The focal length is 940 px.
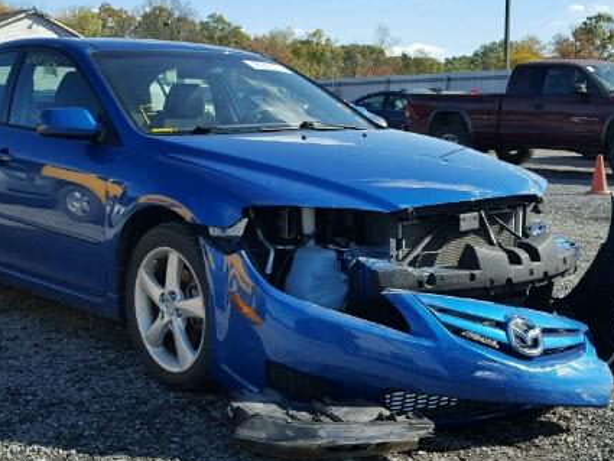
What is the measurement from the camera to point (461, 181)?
12.8 ft

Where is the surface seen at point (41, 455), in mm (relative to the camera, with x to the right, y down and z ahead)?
(-966, 819, 3405)

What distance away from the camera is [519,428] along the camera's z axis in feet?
12.3

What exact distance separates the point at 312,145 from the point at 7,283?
6.74 ft

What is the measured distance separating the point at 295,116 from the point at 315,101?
0.38 m

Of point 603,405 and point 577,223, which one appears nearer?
point 603,405

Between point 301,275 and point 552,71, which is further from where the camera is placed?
point 552,71

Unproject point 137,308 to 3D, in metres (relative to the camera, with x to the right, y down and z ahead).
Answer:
(-0.76, 0.35, 4.20)

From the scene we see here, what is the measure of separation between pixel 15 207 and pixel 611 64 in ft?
41.4

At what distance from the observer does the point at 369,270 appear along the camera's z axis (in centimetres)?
351

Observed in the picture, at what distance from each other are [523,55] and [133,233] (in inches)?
2654

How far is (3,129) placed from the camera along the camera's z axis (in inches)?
204

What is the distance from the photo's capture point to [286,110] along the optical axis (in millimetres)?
4967

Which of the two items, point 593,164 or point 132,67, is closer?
point 132,67

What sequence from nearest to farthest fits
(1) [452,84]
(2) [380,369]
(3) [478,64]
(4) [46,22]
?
1. (2) [380,369]
2. (1) [452,84]
3. (4) [46,22]
4. (3) [478,64]

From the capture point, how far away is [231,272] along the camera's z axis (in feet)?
12.0

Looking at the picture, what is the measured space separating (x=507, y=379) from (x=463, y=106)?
1351cm

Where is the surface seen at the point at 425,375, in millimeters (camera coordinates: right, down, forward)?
(420, 512, 3366)

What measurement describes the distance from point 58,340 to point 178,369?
1.19 meters

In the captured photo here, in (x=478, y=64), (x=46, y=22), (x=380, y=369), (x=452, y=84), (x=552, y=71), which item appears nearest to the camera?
(x=380, y=369)

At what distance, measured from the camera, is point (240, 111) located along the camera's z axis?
481 cm

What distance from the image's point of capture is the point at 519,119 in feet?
51.5

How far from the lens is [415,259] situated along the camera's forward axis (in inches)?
146
